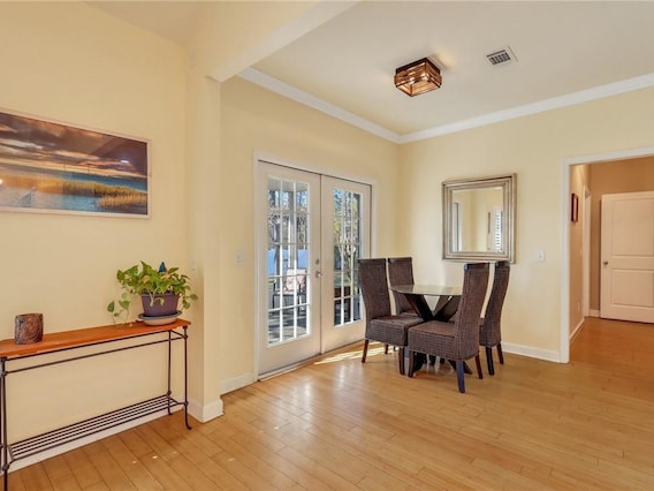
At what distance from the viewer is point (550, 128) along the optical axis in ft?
11.8

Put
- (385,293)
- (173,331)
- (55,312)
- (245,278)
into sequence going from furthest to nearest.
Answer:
1. (385,293)
2. (245,278)
3. (173,331)
4. (55,312)

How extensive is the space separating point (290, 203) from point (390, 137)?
1966 millimetres

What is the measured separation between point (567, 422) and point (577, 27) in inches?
107

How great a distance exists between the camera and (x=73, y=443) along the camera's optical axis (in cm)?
214

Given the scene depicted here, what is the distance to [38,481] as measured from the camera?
1856mm

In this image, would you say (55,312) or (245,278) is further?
(245,278)

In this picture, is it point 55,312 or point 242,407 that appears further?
point 242,407

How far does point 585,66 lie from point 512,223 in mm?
1574

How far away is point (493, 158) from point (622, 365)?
98.0 inches

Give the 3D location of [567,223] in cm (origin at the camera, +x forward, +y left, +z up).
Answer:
(350, -244, 23)

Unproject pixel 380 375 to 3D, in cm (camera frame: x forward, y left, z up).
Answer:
(325, -50, -120)

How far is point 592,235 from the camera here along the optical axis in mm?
5666

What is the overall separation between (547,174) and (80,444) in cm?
452

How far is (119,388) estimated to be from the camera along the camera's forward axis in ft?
7.81

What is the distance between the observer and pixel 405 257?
4415 millimetres

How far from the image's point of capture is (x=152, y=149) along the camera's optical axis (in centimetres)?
250

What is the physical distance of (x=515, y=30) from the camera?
240 cm

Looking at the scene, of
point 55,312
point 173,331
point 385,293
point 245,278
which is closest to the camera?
point 55,312

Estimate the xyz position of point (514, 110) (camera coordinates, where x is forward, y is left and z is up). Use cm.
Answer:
(378, -205, 148)

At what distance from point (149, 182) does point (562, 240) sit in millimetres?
3805

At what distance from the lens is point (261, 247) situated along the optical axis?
10.4ft

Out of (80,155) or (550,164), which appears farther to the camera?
(550,164)
